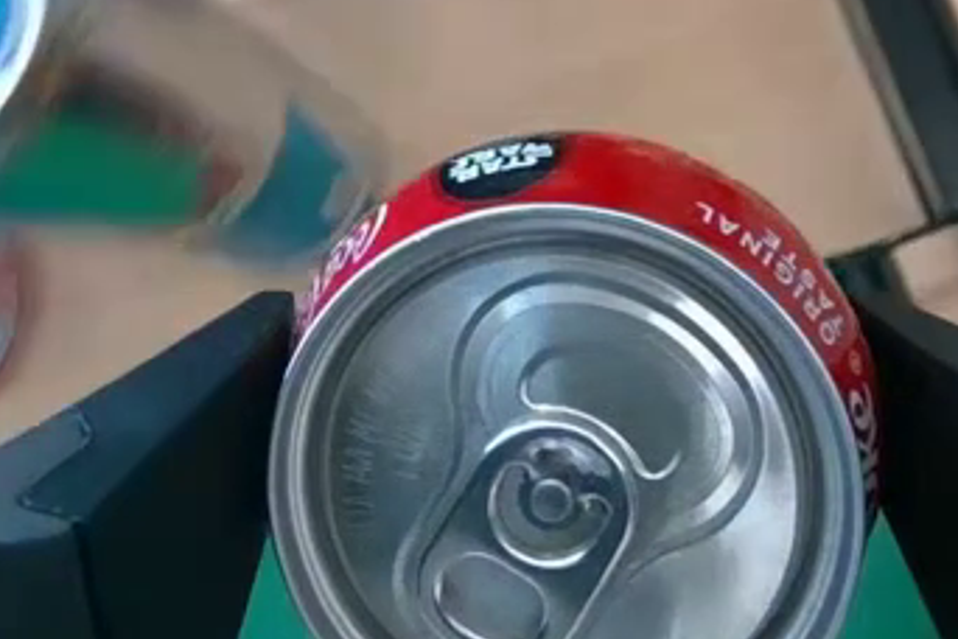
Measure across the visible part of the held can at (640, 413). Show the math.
True size ≈ 5.6 cm
Endpoints: (278, 413), (875, 413)
Size in the image = 875 − 278 = 597 px
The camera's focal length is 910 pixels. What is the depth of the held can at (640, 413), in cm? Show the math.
Distance = focal length × true size ÷ size in the image = 910 × 5.6 ÷ 597 = 8.5 cm
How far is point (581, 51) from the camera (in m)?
0.24
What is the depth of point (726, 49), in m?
0.23
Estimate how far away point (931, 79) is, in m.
0.35
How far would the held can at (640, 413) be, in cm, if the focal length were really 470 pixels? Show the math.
Distance = focal length × true size ÷ size in the image = 470 × 5.6 ÷ 597 = 4.4 cm
